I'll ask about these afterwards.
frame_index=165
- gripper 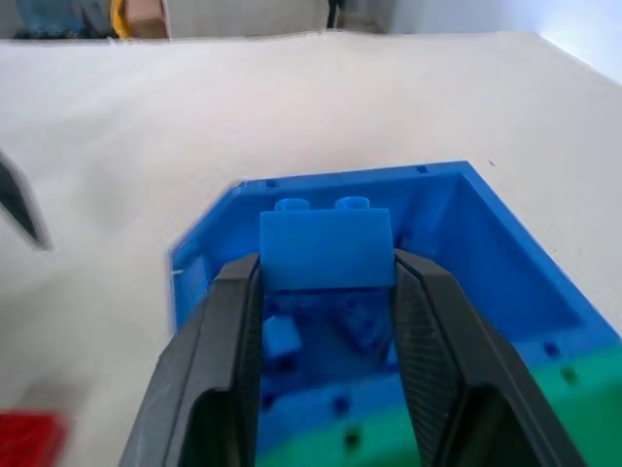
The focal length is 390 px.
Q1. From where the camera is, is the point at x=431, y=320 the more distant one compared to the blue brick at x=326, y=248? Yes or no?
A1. No.

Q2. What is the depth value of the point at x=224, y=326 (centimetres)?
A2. About 6.7cm.

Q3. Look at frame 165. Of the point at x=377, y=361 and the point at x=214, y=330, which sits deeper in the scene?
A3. The point at x=377, y=361.

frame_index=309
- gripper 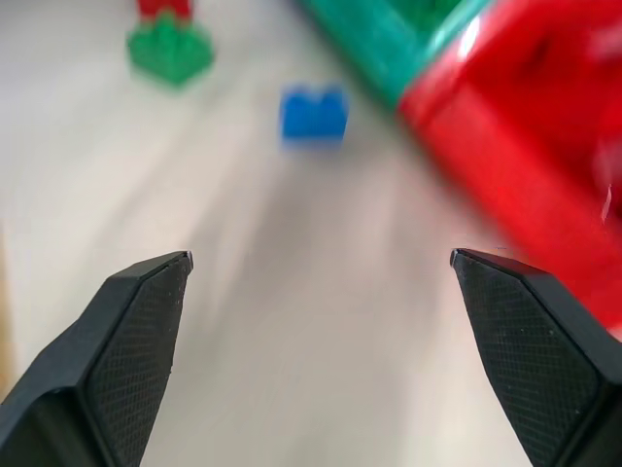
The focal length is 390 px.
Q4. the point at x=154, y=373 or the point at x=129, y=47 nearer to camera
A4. The point at x=154, y=373.

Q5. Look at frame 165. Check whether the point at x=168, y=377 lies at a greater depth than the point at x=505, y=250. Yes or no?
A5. No.

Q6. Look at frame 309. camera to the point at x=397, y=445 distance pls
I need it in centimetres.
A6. About 12.9cm.

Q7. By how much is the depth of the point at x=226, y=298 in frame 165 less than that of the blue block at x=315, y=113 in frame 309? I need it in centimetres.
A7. 12.1cm.

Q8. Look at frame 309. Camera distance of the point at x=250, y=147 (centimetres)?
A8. About 20.5cm.

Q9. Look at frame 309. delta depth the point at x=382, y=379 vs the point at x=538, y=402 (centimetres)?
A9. About 7.4cm.

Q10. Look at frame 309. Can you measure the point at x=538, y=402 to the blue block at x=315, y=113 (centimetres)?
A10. About 15.9cm.

